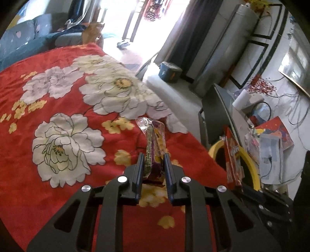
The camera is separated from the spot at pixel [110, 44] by 0.9 m.
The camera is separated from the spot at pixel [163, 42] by 1.6 m.
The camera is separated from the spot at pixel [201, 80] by 1.6 m.
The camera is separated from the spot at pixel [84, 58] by 0.3 m.
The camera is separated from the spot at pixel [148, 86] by 1.4 m.
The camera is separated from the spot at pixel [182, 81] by 1.9 m.
